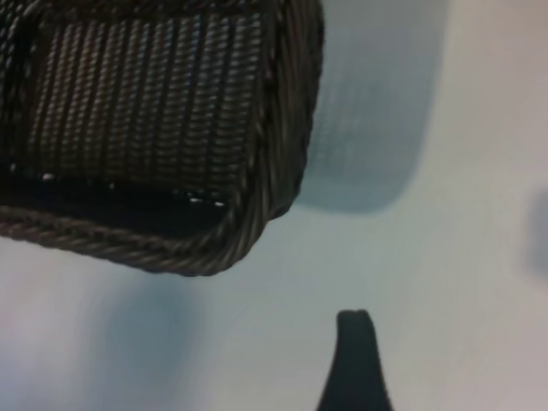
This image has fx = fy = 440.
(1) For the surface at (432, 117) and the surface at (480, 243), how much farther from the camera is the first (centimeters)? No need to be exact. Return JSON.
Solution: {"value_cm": 5}
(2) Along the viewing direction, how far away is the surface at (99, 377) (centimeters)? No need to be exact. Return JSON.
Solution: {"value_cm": 38}
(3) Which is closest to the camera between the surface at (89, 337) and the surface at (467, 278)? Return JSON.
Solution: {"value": "surface at (467, 278)"}
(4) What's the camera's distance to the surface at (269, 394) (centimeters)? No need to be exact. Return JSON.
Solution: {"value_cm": 31}
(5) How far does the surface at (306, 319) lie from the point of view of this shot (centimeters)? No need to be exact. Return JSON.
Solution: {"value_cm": 32}
